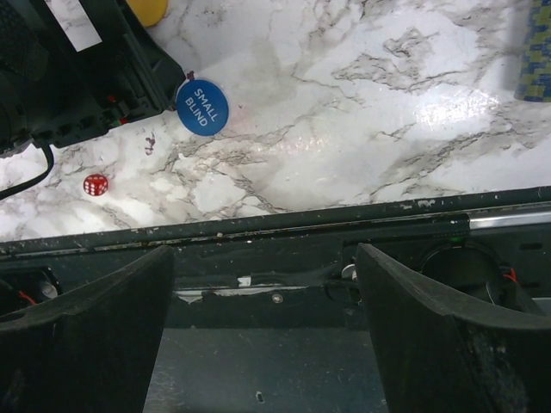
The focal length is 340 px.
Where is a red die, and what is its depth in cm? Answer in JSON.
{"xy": [96, 184], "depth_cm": 35.4}
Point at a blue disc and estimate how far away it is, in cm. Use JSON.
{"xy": [201, 103], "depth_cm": 29.7}
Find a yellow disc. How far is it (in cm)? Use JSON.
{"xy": [148, 13], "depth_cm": 27.1}
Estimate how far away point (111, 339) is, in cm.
9.1
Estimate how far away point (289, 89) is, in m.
0.27
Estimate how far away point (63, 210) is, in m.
0.41
